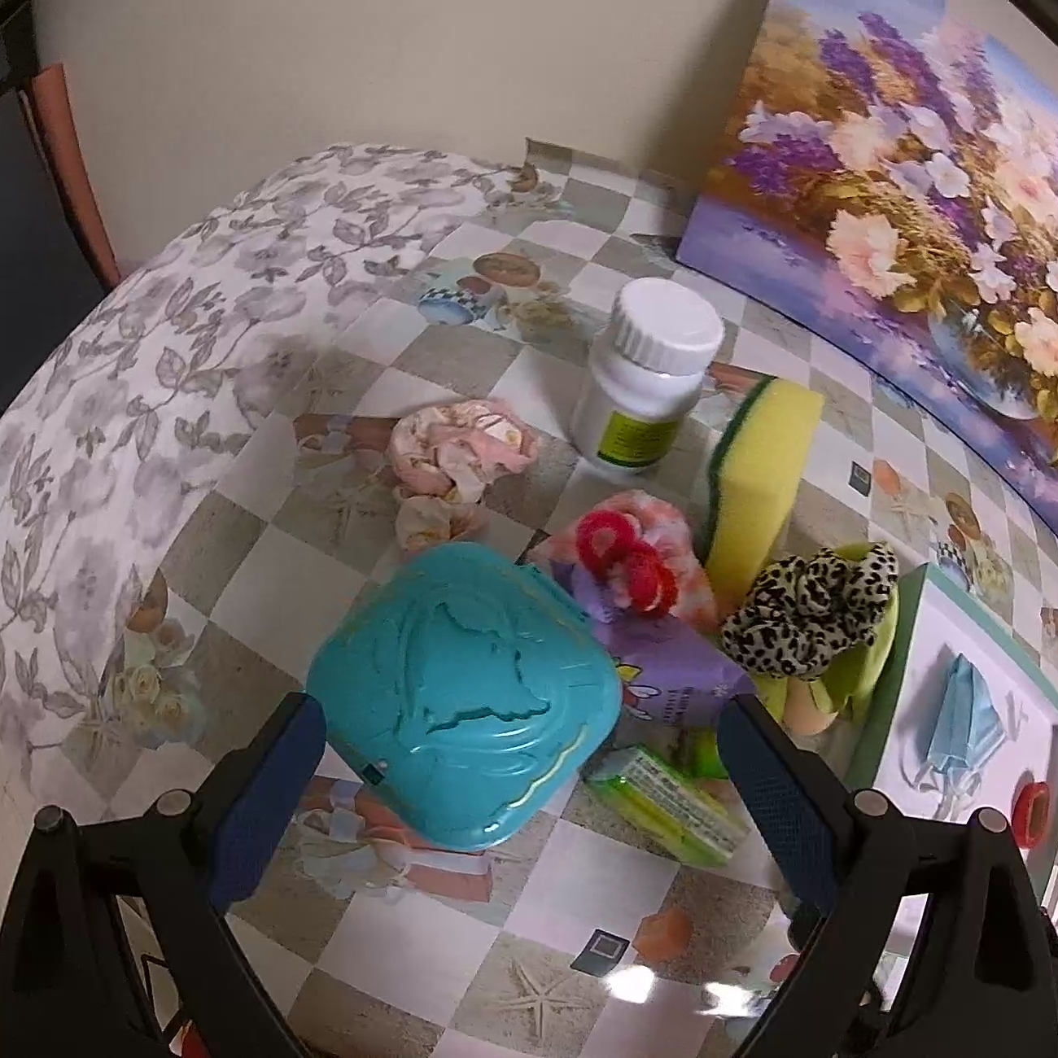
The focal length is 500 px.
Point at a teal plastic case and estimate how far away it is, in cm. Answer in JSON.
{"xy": [462, 699], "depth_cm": 13.7}
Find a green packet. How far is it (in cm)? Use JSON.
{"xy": [671, 801], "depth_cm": 16.9}
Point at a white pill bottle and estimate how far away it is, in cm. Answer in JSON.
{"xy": [645, 375], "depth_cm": 20.3}
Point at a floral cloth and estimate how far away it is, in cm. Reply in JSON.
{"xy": [112, 391], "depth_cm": 27.5}
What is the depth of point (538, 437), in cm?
28.1
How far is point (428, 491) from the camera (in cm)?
23.8
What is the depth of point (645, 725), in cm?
21.1
